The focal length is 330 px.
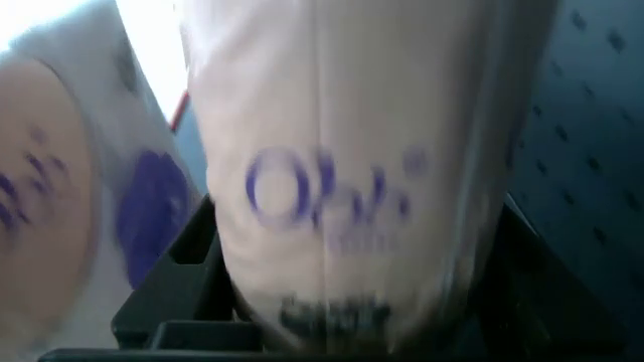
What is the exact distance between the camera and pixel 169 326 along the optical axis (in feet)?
0.221
